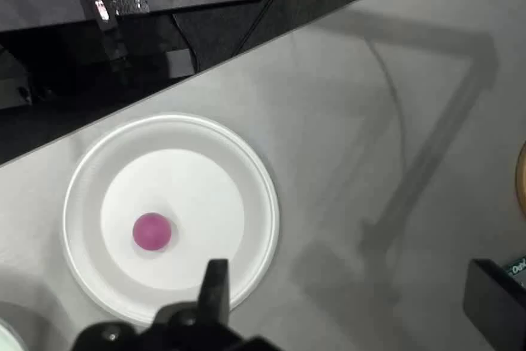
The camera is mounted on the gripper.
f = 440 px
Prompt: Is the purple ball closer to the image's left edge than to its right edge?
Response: Yes

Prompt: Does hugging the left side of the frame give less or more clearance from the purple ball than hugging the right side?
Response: Less

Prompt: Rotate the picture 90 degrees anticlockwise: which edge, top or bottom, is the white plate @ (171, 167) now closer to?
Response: Bottom

